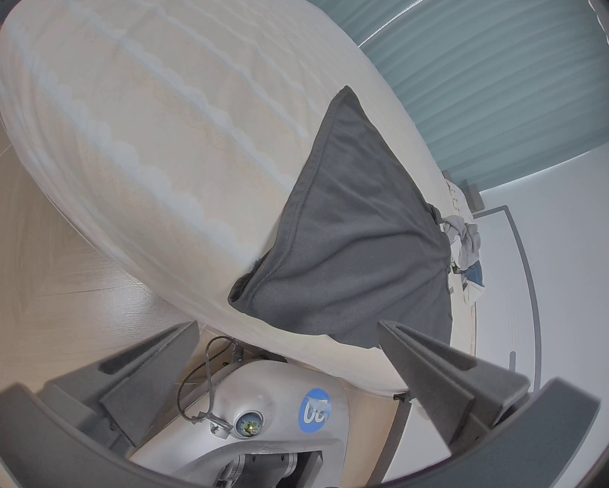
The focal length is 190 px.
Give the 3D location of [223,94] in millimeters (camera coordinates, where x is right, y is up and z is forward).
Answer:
(-71, 134, 135)

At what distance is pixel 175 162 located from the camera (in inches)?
4.22

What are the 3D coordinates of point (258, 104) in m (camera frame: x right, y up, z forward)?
(-0.044, 0.140, 0.163)

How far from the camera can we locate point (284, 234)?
14.9 cm

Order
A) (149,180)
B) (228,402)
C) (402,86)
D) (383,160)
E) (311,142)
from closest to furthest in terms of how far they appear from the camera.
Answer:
(149,180), (311,142), (228,402), (383,160), (402,86)

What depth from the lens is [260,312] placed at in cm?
13.2

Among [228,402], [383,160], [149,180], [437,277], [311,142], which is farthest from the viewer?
[437,277]

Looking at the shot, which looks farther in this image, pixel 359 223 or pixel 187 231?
pixel 359 223

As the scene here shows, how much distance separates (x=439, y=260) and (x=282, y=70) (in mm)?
582

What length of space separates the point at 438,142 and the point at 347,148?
5.939 ft

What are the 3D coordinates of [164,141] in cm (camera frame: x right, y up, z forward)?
(-9.5, 7.0, 10.1)

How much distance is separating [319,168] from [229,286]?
0.481 feet

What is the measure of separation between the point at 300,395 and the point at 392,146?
585mm

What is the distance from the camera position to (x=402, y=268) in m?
0.28

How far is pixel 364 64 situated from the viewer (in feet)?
2.02

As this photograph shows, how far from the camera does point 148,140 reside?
9.5 centimetres

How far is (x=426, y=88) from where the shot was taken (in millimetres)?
1112

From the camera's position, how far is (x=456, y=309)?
2.133 feet

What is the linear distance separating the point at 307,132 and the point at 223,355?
1.754 feet

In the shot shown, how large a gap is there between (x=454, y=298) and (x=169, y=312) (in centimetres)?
96.6

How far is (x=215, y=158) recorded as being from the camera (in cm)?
12.5

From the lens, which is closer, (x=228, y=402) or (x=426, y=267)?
(x=228, y=402)

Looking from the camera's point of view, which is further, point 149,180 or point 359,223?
point 359,223
